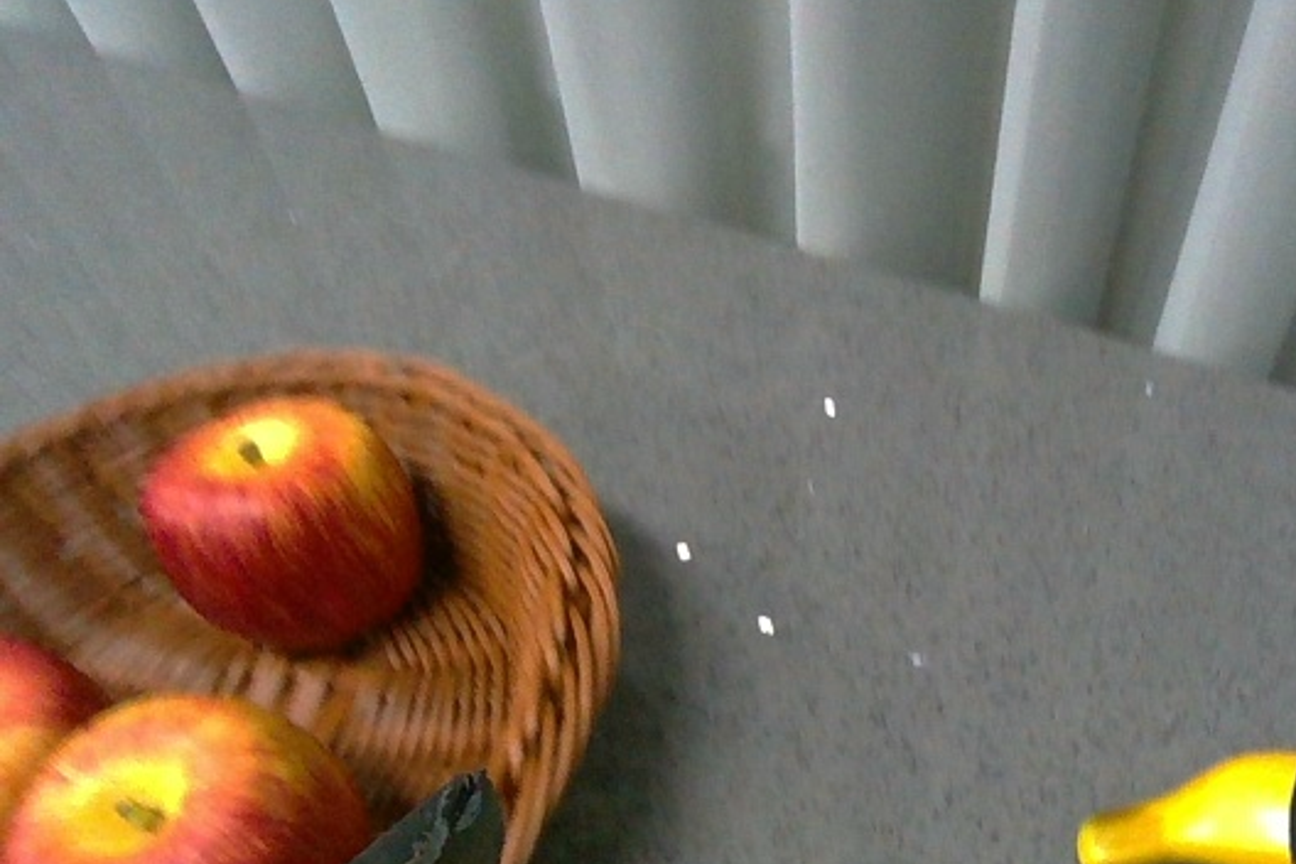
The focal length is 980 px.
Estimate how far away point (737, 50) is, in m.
0.458
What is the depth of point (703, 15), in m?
0.452
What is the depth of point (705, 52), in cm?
46.4
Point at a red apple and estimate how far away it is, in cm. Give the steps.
Position in the image: (281, 514)
Endpoints: (224, 415), (352, 639)
Span in the image = √((352 − 224)² + (639 − 415)²) = 258 px
Physical span ≈ 7.5 cm
Distance from the camera = focal length × physical span ÷ span in the image = 980 × 7.5 ÷ 258 = 28.5 cm
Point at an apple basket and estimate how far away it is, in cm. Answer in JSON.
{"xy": [494, 671], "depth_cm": 30.6}
